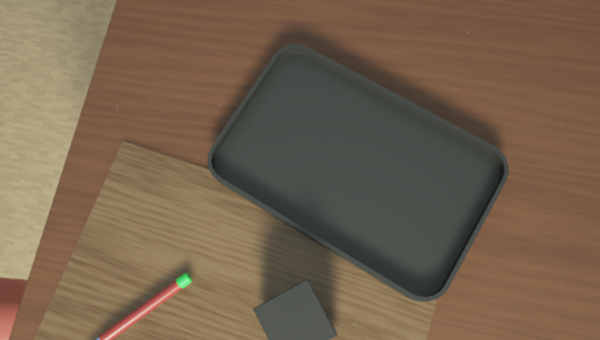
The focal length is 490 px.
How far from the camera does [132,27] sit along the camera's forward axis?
53.0 cm

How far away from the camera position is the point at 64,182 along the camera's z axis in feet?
1.597

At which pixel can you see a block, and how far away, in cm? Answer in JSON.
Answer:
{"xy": [295, 320], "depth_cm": 39.1}

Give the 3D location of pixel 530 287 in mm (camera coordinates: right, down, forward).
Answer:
(207, 106, 440)

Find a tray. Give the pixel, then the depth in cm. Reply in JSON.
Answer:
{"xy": [359, 171], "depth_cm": 47.0}

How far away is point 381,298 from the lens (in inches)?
17.36

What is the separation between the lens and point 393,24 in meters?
0.516

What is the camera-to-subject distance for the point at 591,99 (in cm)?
48.4

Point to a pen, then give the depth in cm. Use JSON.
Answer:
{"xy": [140, 312], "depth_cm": 43.8}

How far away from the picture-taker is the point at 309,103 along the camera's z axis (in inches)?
19.34

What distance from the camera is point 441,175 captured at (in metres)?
0.465

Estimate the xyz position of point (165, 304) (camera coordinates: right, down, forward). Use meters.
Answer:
(-0.124, 0.124, 0.448)

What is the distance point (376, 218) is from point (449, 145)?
0.332ft

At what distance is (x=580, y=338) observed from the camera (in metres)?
0.426
